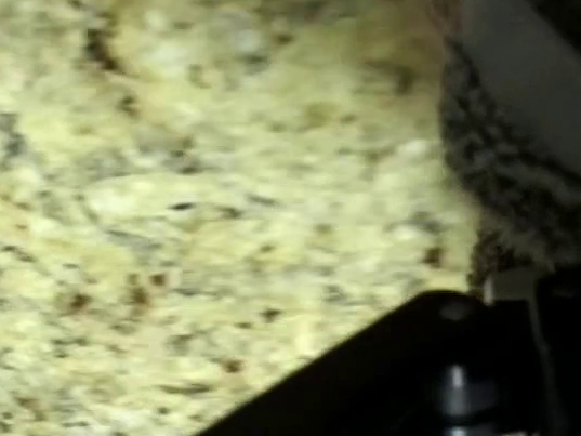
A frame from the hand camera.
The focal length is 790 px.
Which is farther away in this picture, pixel [462, 214] or pixel [105, 408]? pixel [105, 408]
In this picture, how far from the camera is pixel [410, 279]? I need it in inches. about 9.2 inches
Which is the more faraway one, pixel [136, 67] or pixel [396, 313]? pixel [136, 67]
how far away is pixel [329, 174] from the camera in this shot
I need it in inches. about 8.5 inches
Work out how far pixel [177, 31] is from the camera's viewpoint. I need it in inches. about 7.9 inches
